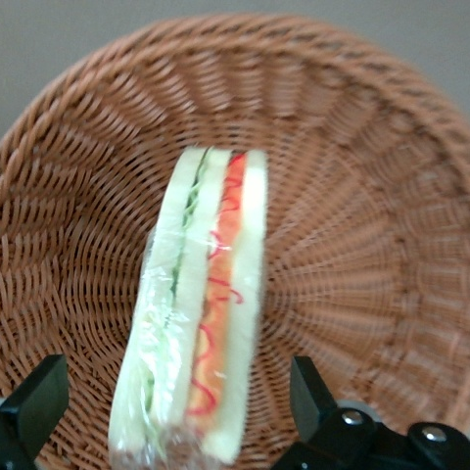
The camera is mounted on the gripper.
To center the basket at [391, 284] on the tool axis, the gripper moves 12.8cm to the right and 1.1cm up.
The along-axis distance from the fingertips to the basket works out to 7.9cm.
